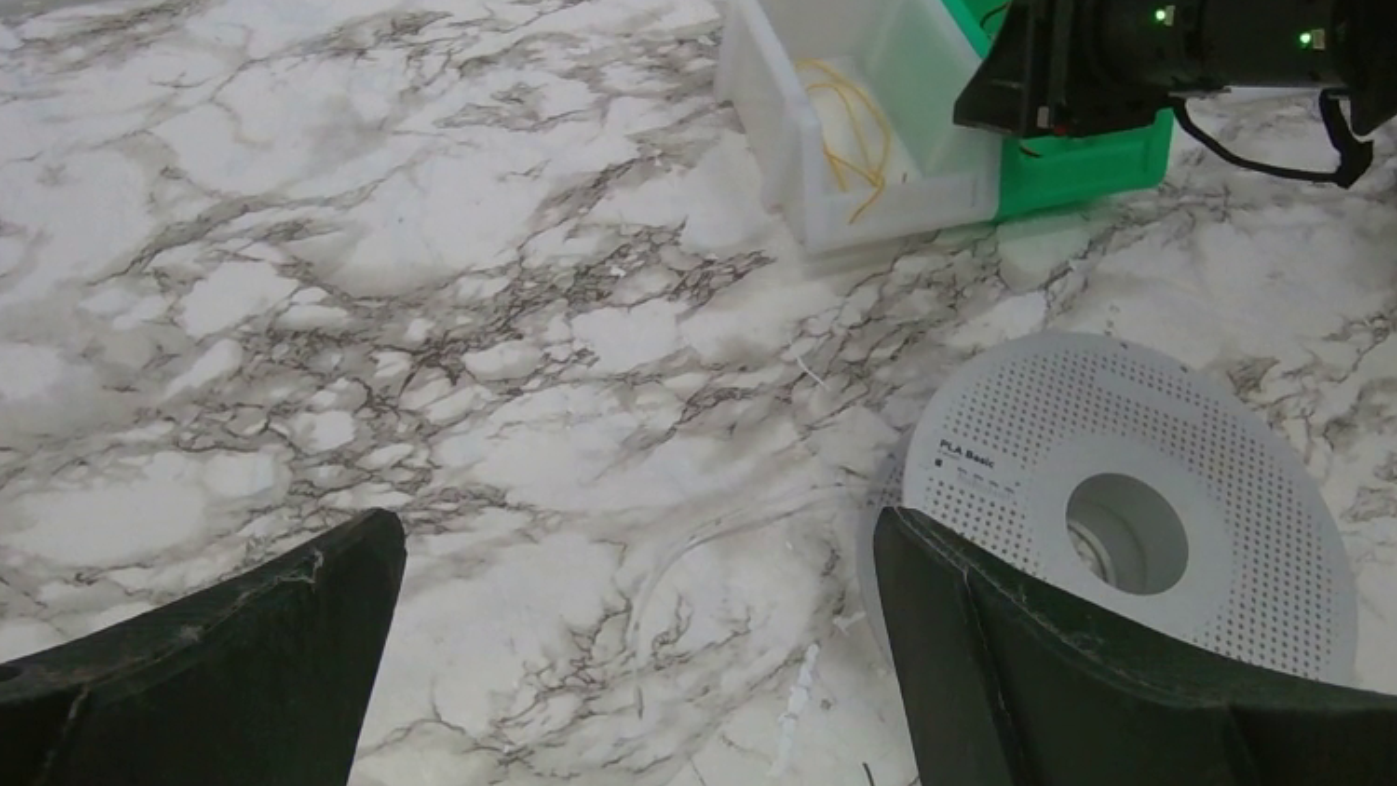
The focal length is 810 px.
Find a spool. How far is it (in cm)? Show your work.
Position in the image: (1133, 509)
Opposite edges: (939, 390), (1353, 586)
Span in the image = √((1353 - 939)² + (586 - 390)²) = 458 px
Physical span ≈ 19.2 cm
Distance = focal length · physical span / span in the image = 810 · 19.2 / 458 = 34.0 cm
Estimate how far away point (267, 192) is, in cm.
45.2
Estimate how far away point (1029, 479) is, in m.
0.347
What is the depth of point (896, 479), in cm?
41.5
